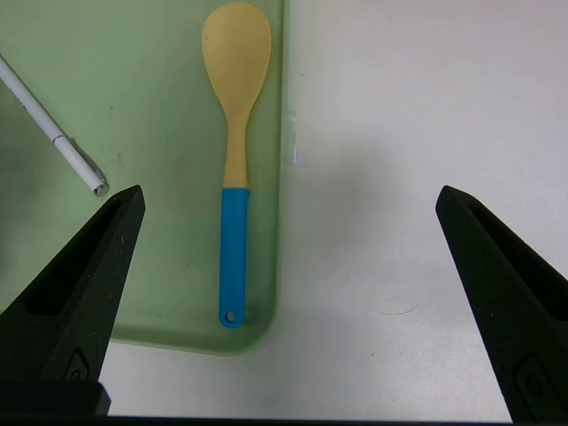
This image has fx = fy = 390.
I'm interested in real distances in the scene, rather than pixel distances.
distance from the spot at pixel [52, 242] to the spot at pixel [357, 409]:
21.7 cm.
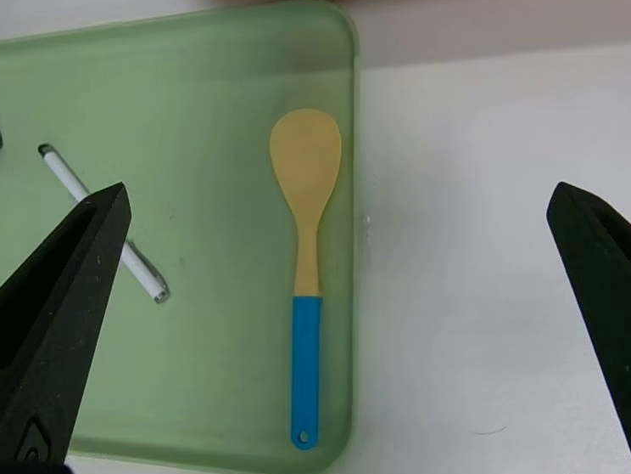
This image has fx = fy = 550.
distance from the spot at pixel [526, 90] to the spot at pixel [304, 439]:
21.9 cm.
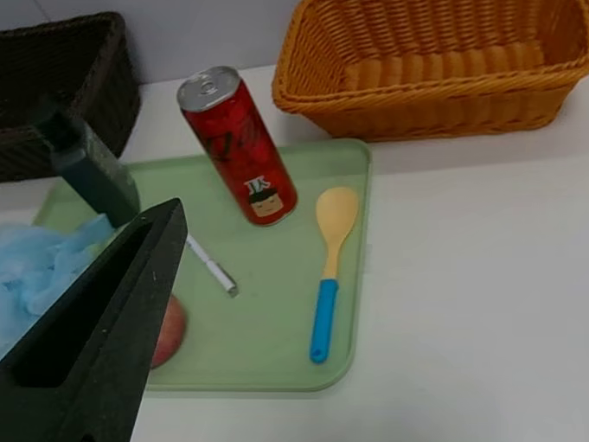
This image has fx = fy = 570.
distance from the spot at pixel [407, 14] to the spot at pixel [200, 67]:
28.3 cm.
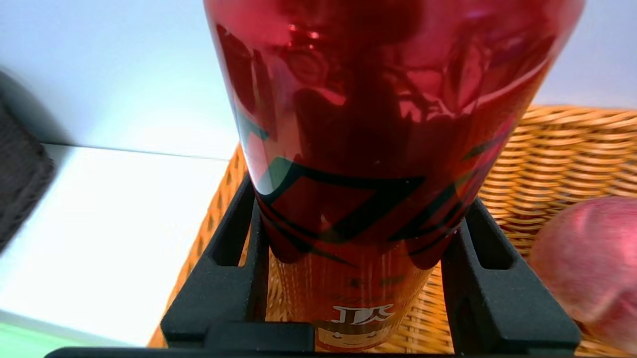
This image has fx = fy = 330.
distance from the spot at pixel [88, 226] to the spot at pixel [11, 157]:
8.0 cm.
